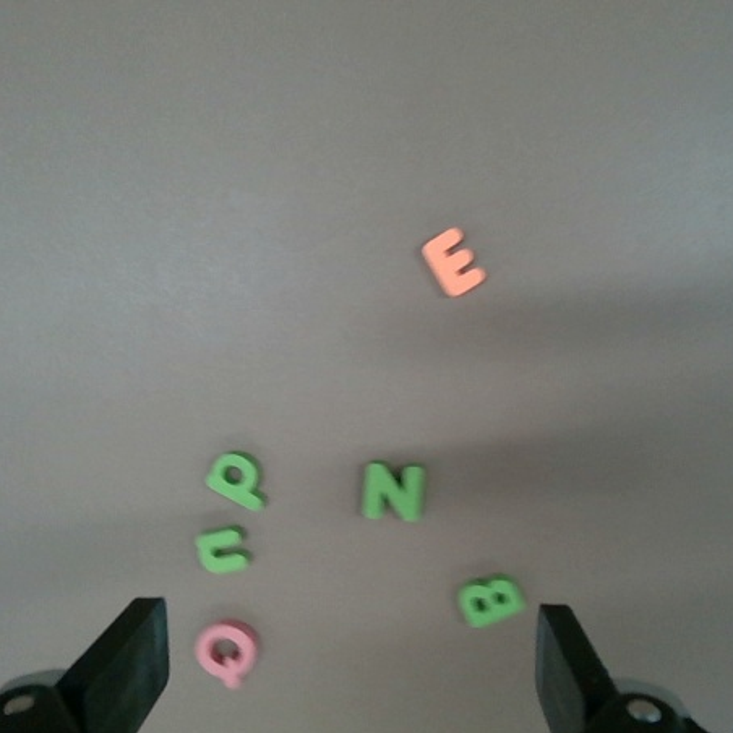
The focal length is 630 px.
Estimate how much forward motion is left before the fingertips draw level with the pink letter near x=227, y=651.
18.9 centimetres

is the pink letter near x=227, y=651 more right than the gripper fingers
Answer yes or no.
no

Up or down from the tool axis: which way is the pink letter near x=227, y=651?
down

